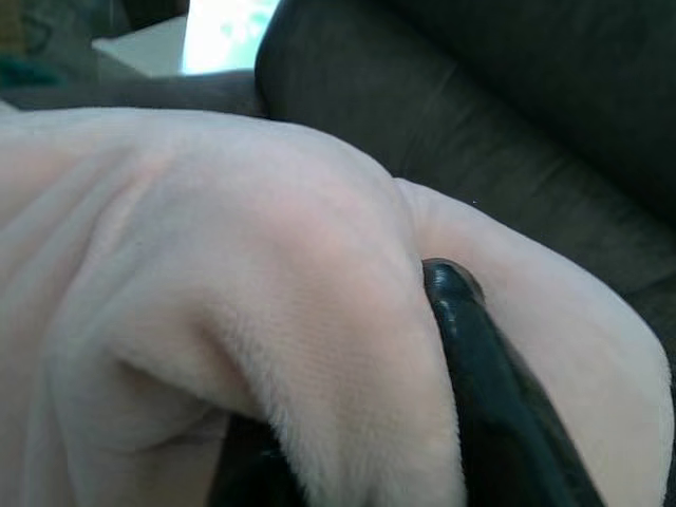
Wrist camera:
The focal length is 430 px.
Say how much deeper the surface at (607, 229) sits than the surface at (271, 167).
37.8 centimeters.
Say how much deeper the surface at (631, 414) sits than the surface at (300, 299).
2.2 centimeters.
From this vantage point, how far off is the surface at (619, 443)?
7.5 centimeters.
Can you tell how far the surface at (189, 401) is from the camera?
6.2 centimeters.
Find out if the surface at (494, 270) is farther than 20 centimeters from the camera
No.
